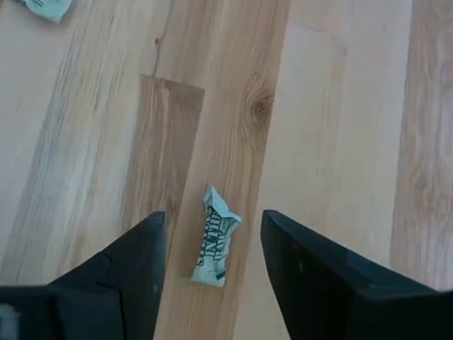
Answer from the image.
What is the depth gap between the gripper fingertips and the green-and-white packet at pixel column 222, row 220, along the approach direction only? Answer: 0.055 metres
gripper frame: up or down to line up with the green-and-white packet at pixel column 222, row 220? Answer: Down
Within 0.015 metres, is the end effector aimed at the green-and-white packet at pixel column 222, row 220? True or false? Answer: False
